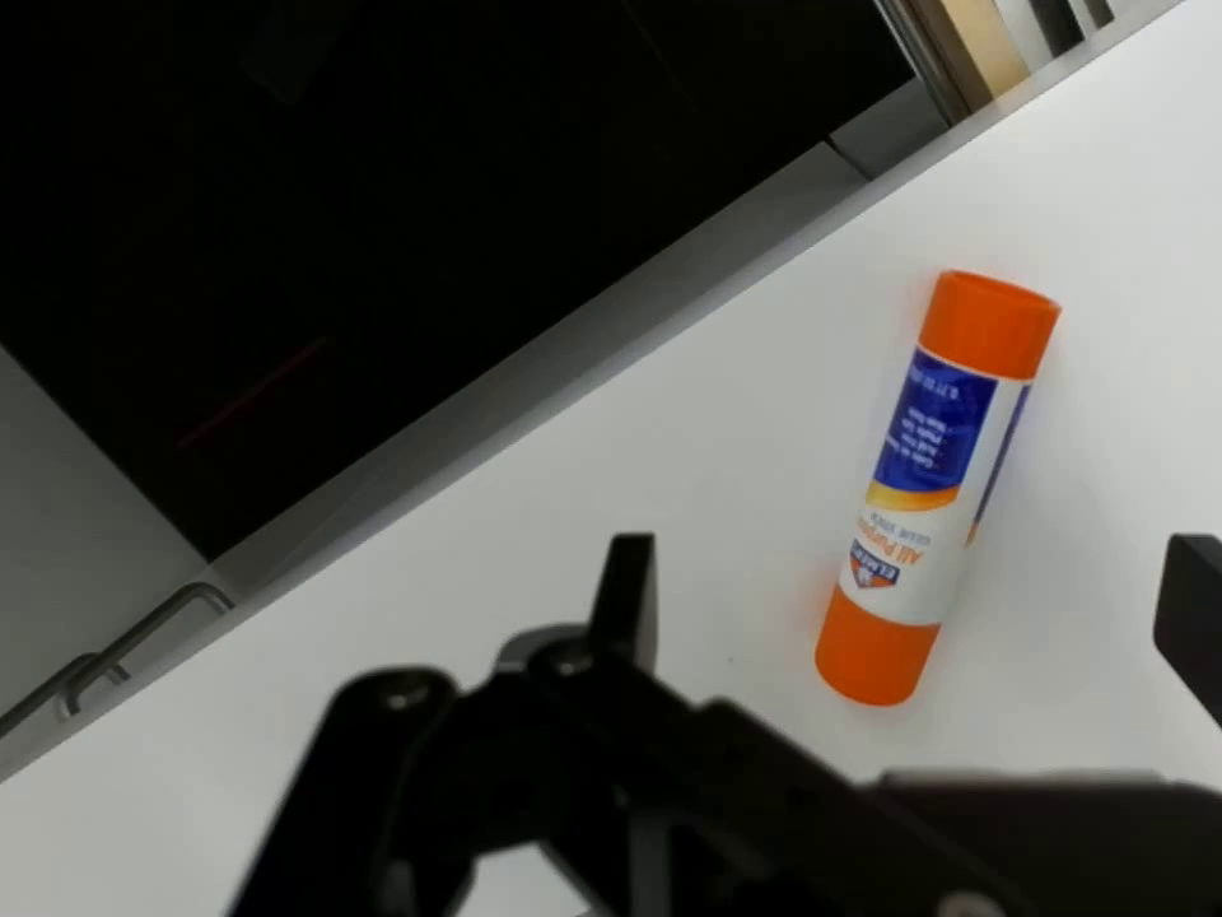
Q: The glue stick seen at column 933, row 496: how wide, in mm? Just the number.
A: 25
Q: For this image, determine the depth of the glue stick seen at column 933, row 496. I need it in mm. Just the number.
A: 199
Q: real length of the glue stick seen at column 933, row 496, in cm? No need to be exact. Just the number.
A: 10
